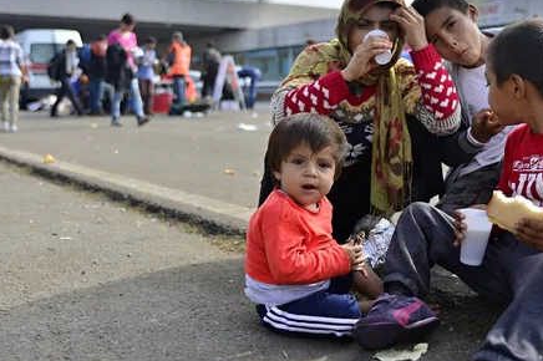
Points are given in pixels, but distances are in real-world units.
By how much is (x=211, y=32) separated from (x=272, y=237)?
143ft

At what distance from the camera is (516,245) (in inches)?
84.9

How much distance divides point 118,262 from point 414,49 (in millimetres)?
1781

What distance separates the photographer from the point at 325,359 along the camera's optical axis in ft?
7.12

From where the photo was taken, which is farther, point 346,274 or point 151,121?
point 151,121

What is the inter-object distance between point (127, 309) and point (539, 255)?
5.24 ft

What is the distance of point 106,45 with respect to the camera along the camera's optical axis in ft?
49.1

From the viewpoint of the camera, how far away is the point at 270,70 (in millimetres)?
37640

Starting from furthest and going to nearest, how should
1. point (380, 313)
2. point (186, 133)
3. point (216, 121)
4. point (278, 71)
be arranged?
point (278, 71), point (216, 121), point (186, 133), point (380, 313)

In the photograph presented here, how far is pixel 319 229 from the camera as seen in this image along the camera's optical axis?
2.45 m

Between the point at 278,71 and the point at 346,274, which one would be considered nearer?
the point at 346,274

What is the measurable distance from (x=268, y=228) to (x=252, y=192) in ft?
9.41

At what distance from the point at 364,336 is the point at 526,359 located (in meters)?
0.60

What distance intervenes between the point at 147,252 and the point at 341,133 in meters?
1.49

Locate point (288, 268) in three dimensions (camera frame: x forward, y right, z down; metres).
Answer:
(2.29, 0.06, 0.30)

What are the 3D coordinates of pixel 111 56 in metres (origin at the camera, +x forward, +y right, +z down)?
(13.63, -3.25, -2.52)

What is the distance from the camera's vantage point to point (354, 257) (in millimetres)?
2442

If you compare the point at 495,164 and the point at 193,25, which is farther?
the point at 193,25

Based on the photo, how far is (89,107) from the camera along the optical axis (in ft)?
63.2

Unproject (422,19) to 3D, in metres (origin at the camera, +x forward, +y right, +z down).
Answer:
(2.76, 0.64, -0.68)

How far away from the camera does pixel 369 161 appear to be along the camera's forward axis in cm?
310

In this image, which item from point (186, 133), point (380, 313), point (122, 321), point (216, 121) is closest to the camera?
point (380, 313)

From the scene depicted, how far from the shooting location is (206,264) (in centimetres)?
330
